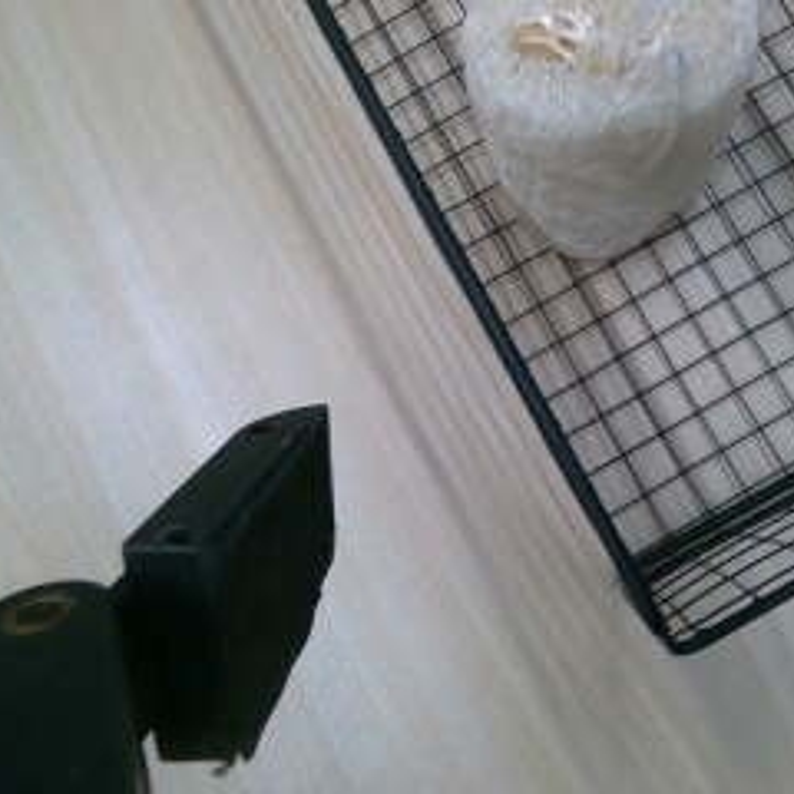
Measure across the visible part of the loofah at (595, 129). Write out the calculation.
Real size ≈ 5.2 cm
Edges: (481, 129), (729, 129)
Size in pixels = 729 − 481 = 248 px
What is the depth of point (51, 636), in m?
0.059
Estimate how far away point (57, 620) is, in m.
0.062
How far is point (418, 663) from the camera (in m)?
0.206
